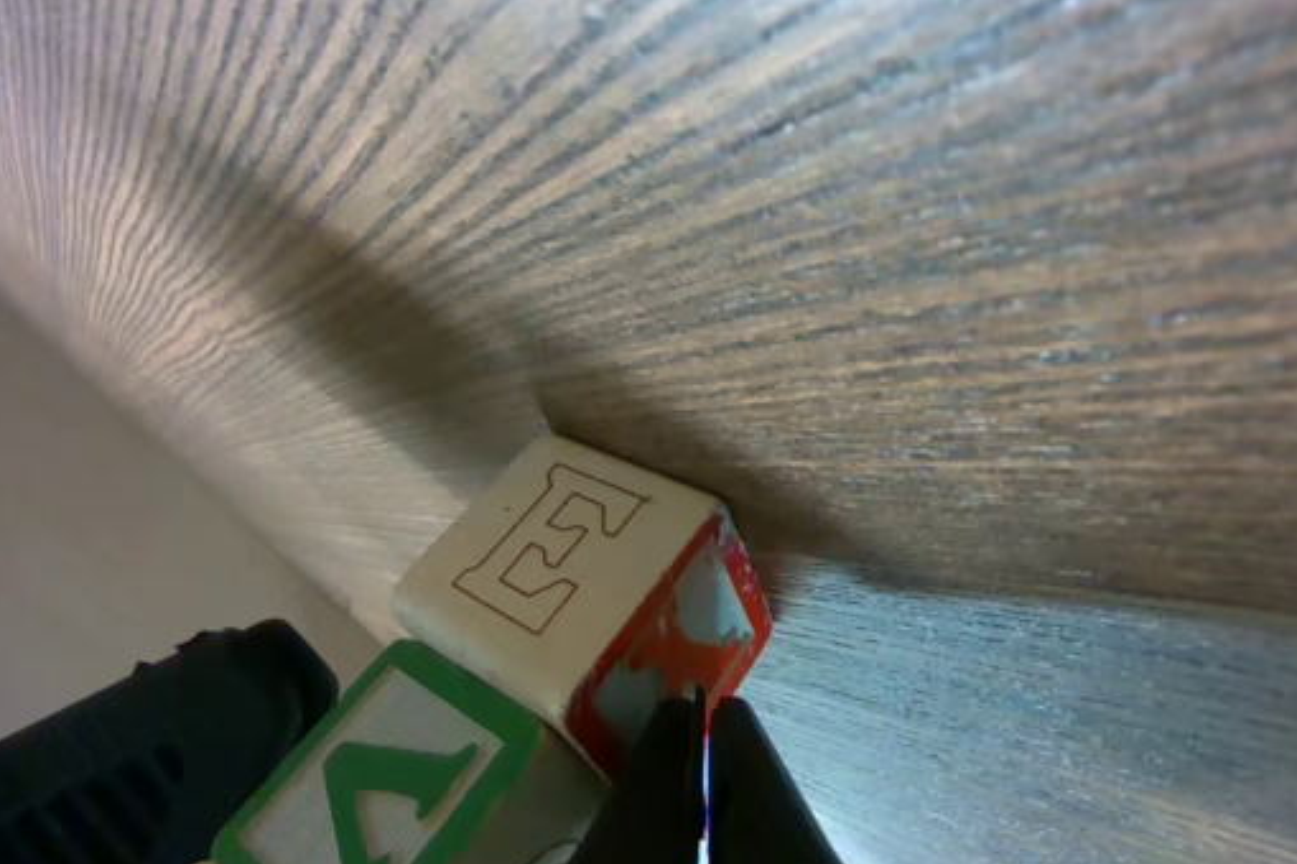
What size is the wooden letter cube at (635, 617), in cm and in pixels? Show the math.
True span ≈ 3.9 cm
Opposite edges: (475, 501), (733, 688)
Span in the image = sqrt((733 - 475)^2 + (688 - 501)^2) = 319 px
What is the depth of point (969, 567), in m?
0.075
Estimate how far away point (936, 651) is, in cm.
9.1
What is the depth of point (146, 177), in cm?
13.9
